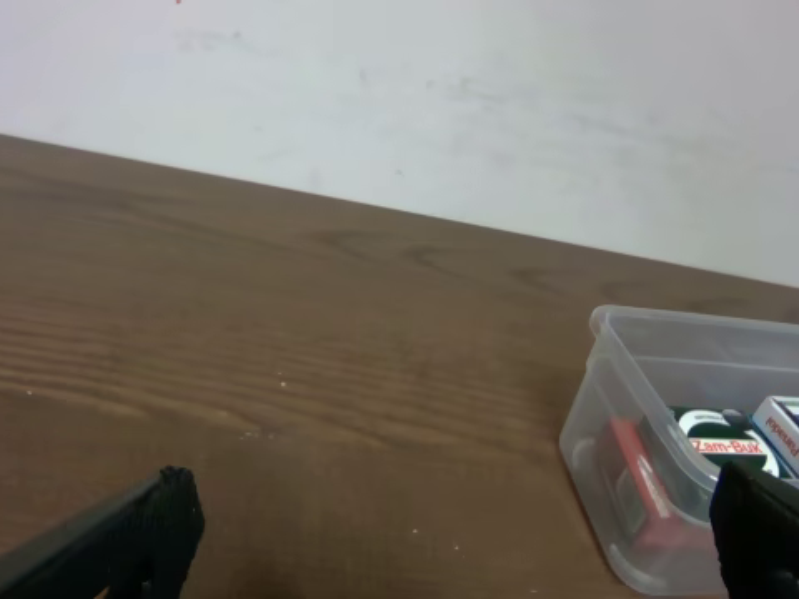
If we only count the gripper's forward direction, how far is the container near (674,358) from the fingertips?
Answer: 8.8 inches along the approach axis.
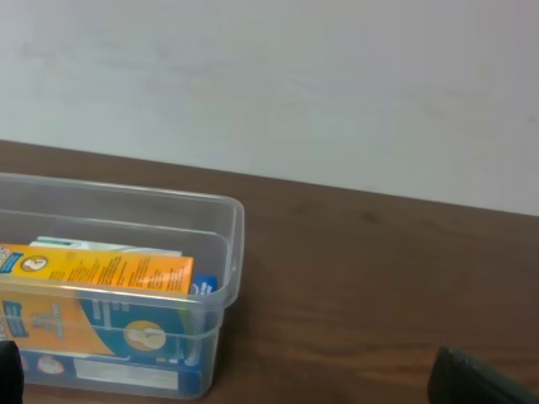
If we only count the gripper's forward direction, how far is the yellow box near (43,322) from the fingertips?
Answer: 5.0 inches along the approach axis.
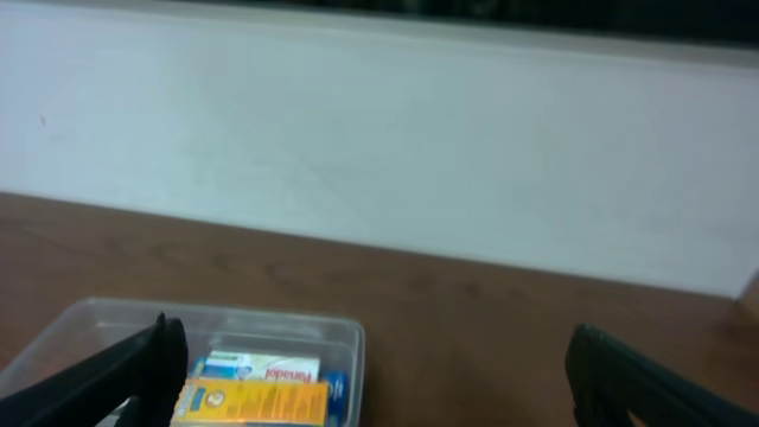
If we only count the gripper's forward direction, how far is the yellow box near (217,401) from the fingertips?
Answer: 6.6 inches along the approach axis.
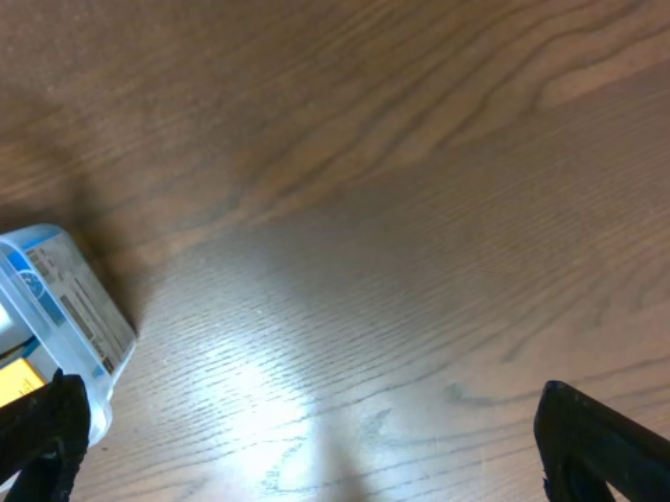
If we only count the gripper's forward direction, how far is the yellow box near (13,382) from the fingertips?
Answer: 4.8 inches along the approach axis.
